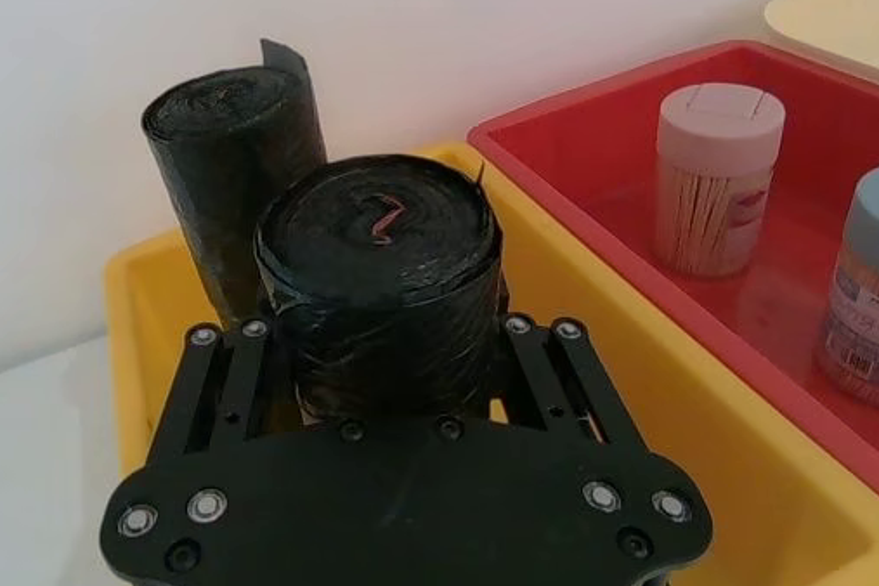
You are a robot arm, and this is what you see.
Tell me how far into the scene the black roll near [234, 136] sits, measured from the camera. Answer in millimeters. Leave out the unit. 177
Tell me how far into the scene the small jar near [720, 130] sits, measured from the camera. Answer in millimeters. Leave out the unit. 286
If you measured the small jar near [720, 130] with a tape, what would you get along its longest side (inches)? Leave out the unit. 3.6
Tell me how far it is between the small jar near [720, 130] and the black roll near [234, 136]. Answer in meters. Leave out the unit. 0.213
